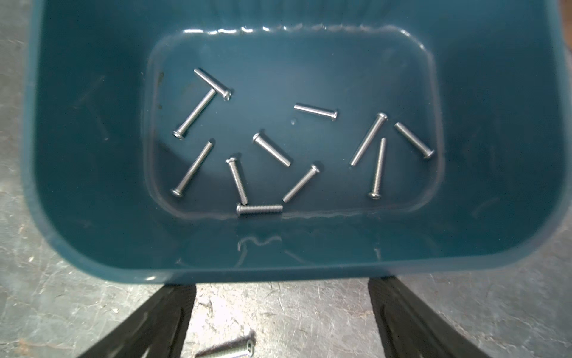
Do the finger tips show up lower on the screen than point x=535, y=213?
yes
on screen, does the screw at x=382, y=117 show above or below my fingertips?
above
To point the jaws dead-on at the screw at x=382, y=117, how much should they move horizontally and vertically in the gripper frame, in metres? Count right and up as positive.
(0.07, 0.06)
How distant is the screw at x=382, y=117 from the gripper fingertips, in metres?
0.13
